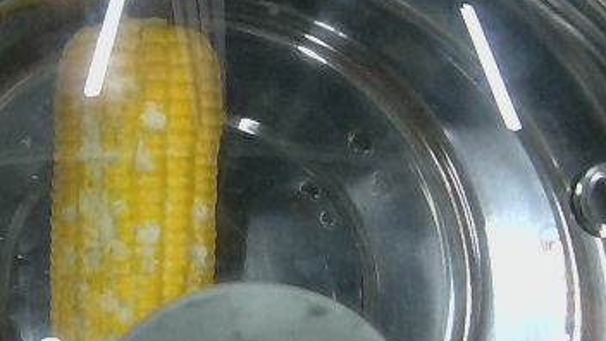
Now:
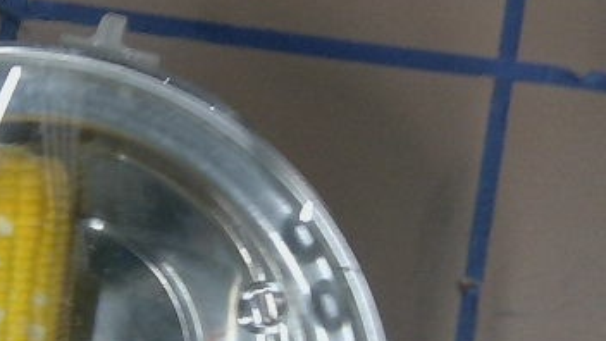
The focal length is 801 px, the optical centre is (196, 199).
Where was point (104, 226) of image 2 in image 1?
[245, 124]
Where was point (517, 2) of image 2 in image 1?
out of view
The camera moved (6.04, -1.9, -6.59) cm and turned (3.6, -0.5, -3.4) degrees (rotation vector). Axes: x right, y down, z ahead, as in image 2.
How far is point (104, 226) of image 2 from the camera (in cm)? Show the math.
Match in image 1: (245, 124)
Lens distortion: small
Corrected for the turn = (245, 124) rotated by (-3.6, 0.5, 3.4) degrees = (255, 178)
Parallax in x = 255 - 104 = 151 px
Pixels from centre = 255 - 196 = 59 px
Depth = (focal length * move right - pixels from centre * move ahead) / parallax = (801 * 6.04 - 59 * (-6.59)) / 151 = (4838.04 - (-388.81)) / 151 = 5226.85 / 151 = 34.6 cm
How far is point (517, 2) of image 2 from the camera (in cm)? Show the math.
Match in image 1: out of view, so can't triangulate
Depth by eye: about 39.1 cm
